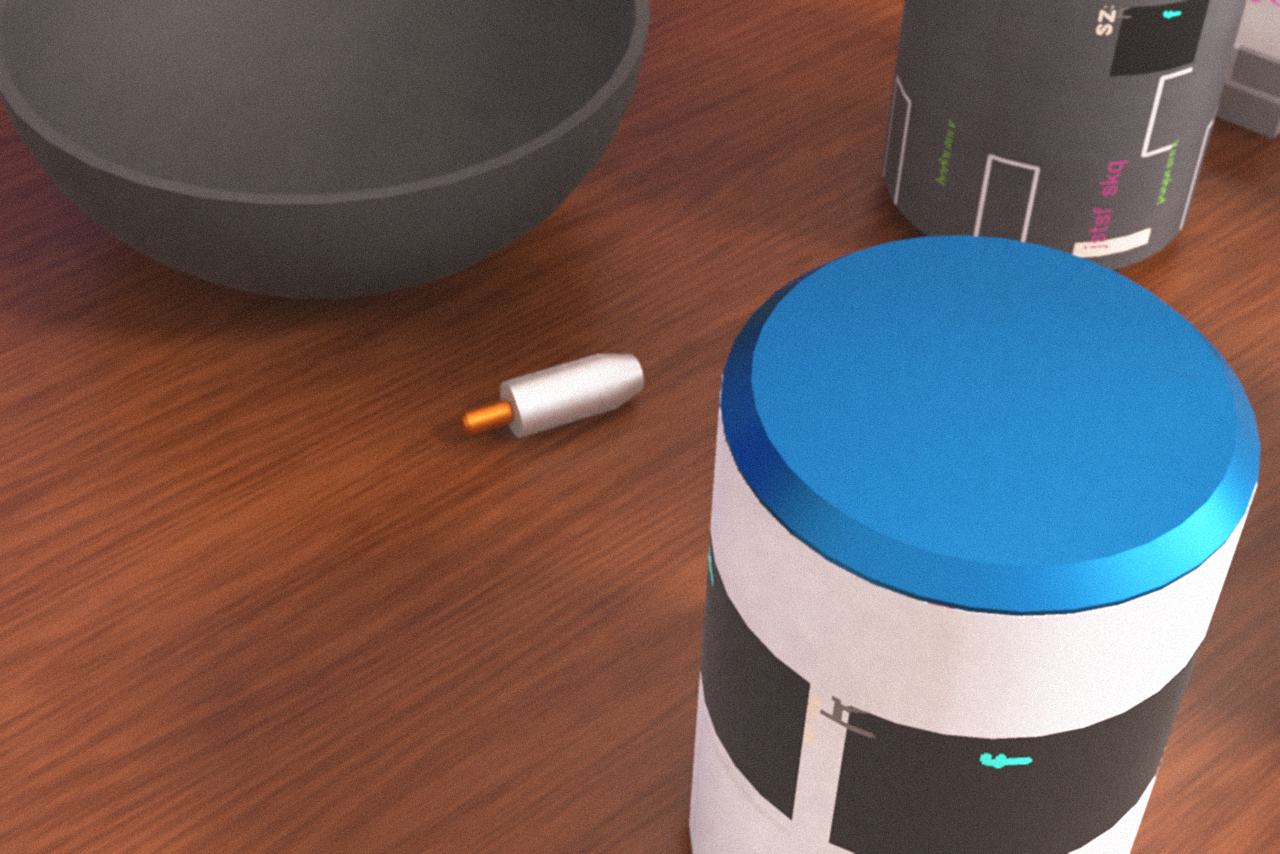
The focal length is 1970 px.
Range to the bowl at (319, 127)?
48.8 cm

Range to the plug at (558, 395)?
41.1 cm

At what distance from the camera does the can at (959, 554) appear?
24.7 cm

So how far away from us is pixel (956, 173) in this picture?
44.3 cm

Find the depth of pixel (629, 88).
42.7 cm

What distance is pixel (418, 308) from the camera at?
44.6 cm

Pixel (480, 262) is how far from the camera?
45.8 cm

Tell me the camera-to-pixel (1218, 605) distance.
38.8 cm

